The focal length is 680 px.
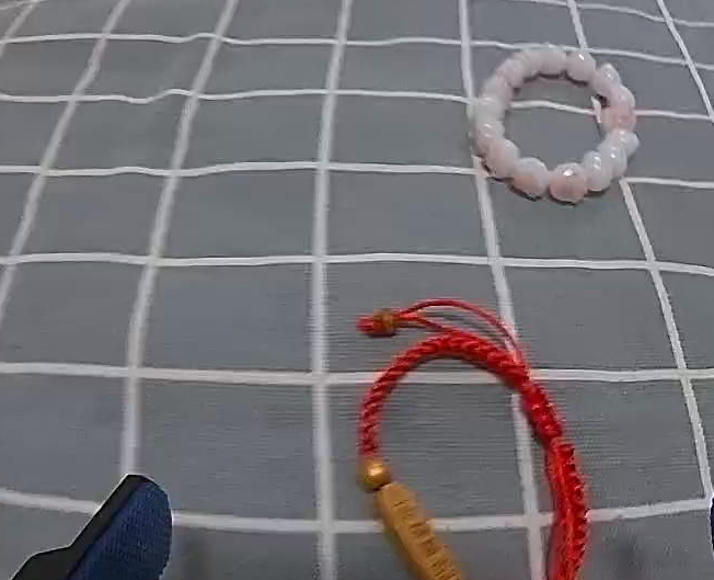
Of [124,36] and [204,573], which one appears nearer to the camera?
[204,573]

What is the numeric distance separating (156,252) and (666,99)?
0.649 feet

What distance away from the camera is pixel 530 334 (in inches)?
7.01

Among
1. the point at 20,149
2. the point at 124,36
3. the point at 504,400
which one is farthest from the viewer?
the point at 124,36

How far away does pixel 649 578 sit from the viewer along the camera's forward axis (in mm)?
144

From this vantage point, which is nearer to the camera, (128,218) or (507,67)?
(128,218)

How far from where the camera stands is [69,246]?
0.644 feet

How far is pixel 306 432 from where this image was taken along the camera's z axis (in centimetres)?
16.5

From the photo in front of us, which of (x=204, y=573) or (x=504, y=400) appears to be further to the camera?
(x=504, y=400)

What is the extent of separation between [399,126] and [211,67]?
0.259 feet

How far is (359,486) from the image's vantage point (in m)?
0.158

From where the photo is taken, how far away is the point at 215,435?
0.164 metres

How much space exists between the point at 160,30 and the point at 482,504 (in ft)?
0.726

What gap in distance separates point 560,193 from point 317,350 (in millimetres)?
91

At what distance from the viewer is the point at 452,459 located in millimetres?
161

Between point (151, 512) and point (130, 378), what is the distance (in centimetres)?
6.8

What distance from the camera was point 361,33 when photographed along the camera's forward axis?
0.258m

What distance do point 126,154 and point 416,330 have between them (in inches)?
4.64

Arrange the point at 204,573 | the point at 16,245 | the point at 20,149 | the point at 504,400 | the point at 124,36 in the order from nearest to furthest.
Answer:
the point at 204,573, the point at 504,400, the point at 16,245, the point at 20,149, the point at 124,36

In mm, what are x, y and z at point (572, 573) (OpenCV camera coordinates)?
(49, 67, 143)

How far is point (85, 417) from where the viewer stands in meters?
0.166

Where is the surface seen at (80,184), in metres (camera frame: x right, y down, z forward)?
(-0.093, -0.035, 0.210)

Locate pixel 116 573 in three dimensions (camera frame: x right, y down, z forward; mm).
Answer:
(-39, 44, 95)
